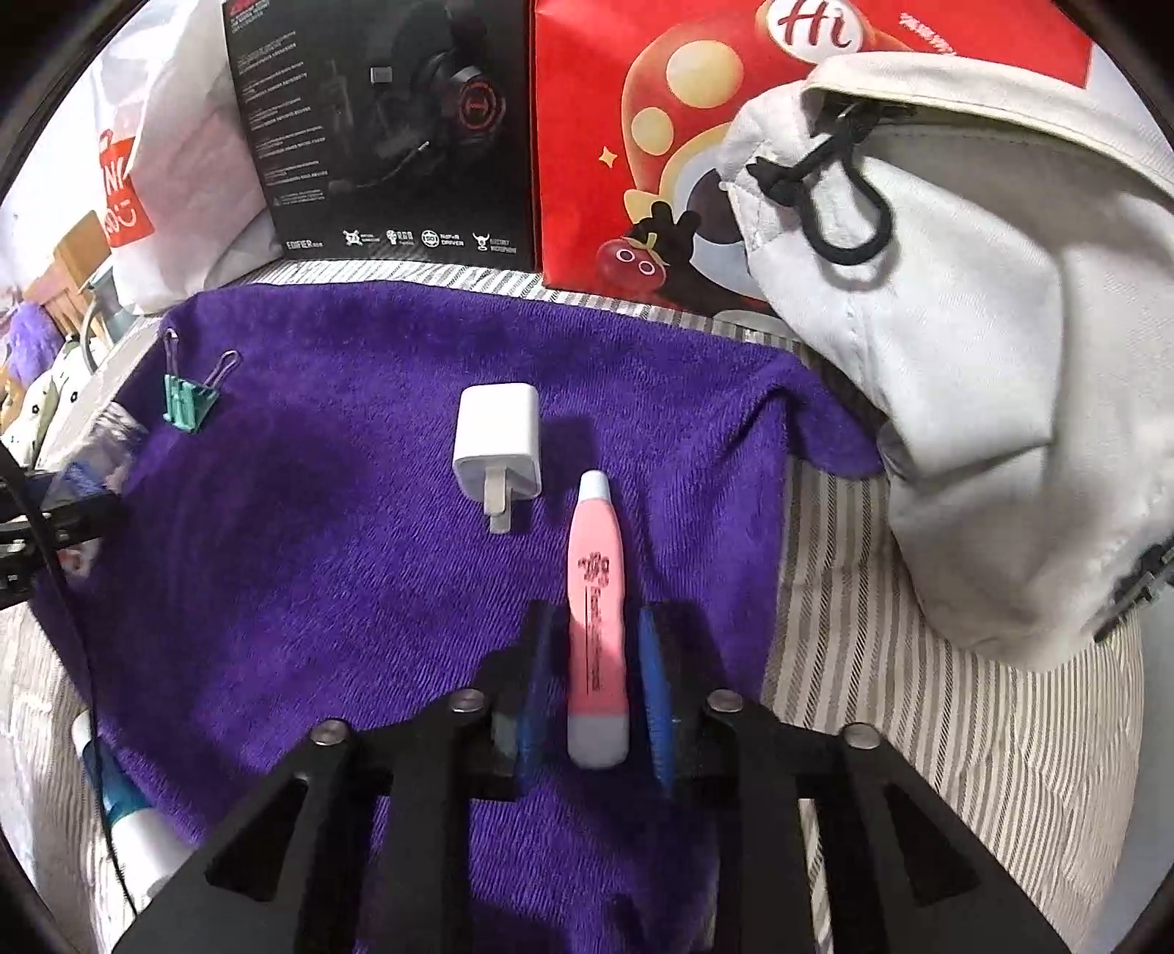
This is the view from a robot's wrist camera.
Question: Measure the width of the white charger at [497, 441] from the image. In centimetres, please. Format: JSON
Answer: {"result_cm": 2.6}

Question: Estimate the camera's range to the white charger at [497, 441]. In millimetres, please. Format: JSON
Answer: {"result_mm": 128}

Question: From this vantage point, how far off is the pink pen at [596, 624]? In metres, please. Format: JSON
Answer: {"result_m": 0.118}

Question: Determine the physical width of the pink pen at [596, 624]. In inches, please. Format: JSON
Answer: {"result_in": 0.6}

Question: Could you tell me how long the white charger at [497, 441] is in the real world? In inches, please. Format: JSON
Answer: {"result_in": 1.8}

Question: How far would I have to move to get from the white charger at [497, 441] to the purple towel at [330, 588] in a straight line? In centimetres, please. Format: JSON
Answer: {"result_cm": 7.6}

